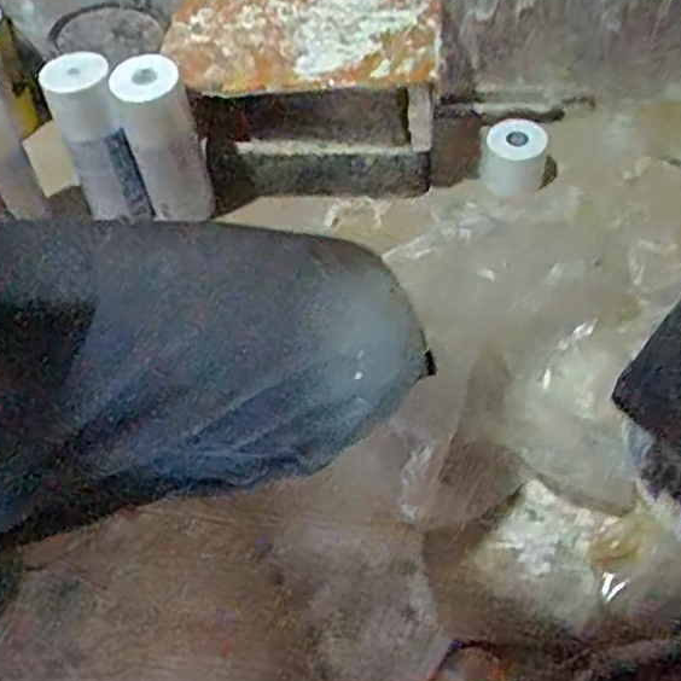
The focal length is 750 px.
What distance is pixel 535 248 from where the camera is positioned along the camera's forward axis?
0.689 m

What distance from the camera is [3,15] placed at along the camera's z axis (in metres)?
0.818

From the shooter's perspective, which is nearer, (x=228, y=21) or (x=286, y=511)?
(x=286, y=511)

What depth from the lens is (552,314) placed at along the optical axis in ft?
2.162

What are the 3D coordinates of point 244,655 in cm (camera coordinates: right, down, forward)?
(-6.7, 21.9, 52.2)

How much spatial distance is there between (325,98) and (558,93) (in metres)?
0.365

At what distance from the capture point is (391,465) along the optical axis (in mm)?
512

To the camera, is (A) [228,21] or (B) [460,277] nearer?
(B) [460,277]

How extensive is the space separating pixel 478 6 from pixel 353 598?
641mm

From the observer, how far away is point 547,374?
652 millimetres

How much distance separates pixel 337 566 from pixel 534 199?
1.545 ft

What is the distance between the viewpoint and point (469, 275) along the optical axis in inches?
23.76

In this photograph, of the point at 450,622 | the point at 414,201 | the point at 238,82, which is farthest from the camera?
the point at 414,201

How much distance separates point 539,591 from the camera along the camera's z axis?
21.13 inches

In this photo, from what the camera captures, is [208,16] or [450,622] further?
[208,16]

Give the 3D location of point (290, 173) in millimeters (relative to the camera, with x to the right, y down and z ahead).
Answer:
(-53, -176, 789)

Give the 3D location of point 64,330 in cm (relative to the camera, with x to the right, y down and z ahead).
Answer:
(-12.9, -0.5, 35.2)

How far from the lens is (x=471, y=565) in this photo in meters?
0.547

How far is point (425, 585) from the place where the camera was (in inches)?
21.36

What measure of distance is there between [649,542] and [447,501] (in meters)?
0.144

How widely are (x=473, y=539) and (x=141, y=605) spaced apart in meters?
0.245

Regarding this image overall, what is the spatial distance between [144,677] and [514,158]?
590mm

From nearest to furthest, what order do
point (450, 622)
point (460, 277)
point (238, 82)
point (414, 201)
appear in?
point (450, 622) → point (460, 277) → point (238, 82) → point (414, 201)
